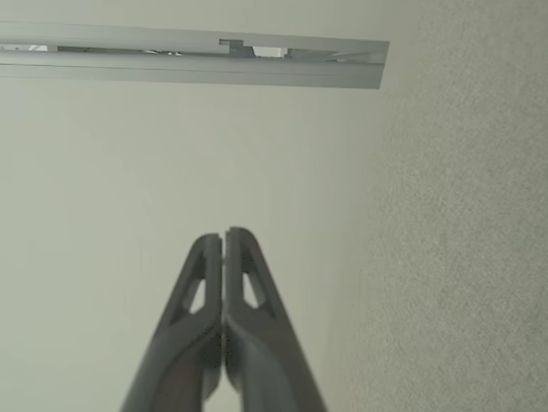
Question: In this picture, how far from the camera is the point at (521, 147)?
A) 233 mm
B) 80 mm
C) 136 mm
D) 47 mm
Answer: A) 233 mm

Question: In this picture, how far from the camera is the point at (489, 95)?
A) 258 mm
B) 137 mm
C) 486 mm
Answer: A) 258 mm

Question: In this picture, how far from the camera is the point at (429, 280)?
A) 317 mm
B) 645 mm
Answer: A) 317 mm

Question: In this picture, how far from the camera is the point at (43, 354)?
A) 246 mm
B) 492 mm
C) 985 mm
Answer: C) 985 mm

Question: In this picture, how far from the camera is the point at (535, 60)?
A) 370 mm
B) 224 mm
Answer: B) 224 mm

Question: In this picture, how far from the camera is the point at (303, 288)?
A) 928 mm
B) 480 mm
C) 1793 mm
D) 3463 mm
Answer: A) 928 mm

